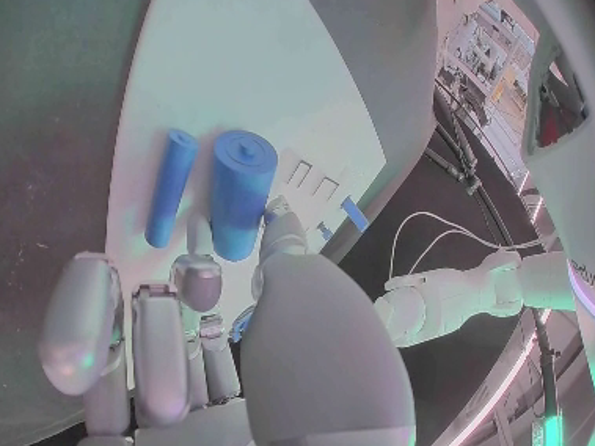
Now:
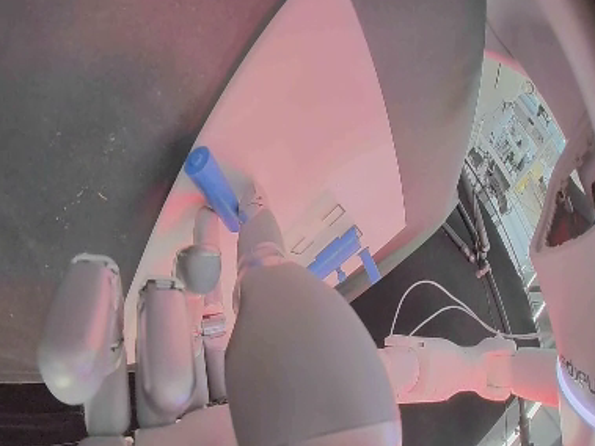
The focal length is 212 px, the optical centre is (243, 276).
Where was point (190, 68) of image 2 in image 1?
[84, 78]
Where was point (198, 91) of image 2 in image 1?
[101, 99]
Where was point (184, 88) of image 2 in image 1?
[85, 102]
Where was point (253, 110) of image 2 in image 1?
[168, 93]
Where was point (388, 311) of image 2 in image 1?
[383, 255]
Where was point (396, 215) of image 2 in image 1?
[373, 155]
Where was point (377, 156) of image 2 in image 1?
[336, 96]
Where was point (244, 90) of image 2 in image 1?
[150, 75]
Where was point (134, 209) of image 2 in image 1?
[78, 246]
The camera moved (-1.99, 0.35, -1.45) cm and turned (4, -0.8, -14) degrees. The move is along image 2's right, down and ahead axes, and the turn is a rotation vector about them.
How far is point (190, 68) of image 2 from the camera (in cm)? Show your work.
Same point in image 1: (84, 78)
Lens distortion: too large to triangulate
Estimated depth ≈ 7.1 cm
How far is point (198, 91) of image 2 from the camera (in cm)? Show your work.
Same point in image 1: (101, 99)
Lens distortion: too large to triangulate
Estimated depth ≈ 8.0 cm
